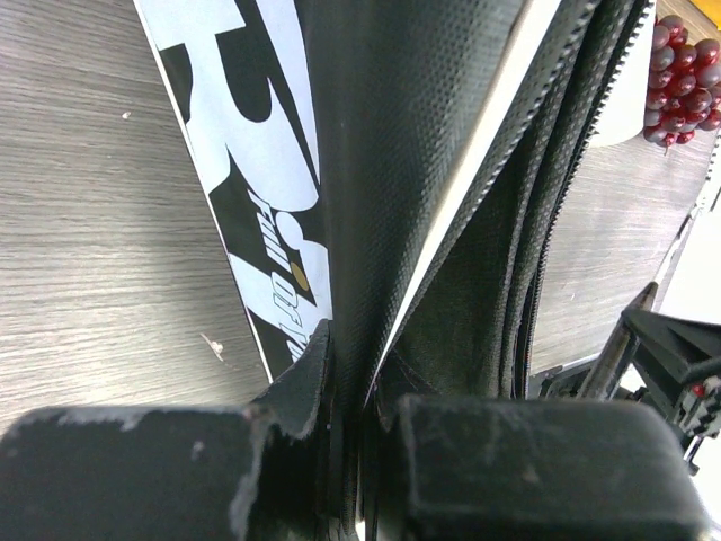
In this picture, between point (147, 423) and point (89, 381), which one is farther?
point (89, 381)

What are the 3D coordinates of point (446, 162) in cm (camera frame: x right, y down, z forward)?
(1.5, -1.9, 7.7)

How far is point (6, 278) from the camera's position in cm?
17.7

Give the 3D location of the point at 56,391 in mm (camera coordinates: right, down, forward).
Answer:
(-142, 55, 203)

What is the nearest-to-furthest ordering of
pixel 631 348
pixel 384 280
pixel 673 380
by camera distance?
pixel 384 280 → pixel 673 380 → pixel 631 348

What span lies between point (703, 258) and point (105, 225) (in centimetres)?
86.5

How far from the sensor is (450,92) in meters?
0.072

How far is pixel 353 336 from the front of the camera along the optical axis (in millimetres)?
95

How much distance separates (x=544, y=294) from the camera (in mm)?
467

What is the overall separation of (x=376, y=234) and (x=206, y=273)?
0.544 feet

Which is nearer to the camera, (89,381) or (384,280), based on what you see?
(384,280)

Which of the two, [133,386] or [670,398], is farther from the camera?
[670,398]

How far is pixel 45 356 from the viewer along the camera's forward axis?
195 millimetres

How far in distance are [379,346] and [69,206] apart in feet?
0.524

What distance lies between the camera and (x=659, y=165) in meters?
0.541

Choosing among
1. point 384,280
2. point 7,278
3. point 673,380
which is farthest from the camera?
point 673,380

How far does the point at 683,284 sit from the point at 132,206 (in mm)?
869

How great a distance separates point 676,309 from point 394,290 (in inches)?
35.03

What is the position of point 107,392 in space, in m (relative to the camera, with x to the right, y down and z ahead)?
(-0.126, 0.060, 0.218)

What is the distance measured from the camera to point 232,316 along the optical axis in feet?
0.811

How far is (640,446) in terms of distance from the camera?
0.032m

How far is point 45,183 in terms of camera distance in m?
0.174

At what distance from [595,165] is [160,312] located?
422 millimetres
